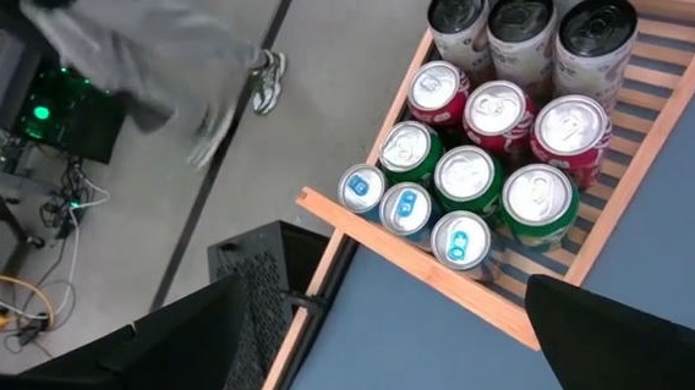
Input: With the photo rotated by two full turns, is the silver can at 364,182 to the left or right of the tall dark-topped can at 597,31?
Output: left
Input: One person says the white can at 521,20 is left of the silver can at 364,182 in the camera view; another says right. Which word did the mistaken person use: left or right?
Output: left
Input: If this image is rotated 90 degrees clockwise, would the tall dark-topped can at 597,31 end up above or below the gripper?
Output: below
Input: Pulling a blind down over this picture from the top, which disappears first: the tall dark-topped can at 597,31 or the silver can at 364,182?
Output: the tall dark-topped can
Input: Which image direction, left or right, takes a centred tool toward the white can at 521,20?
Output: right
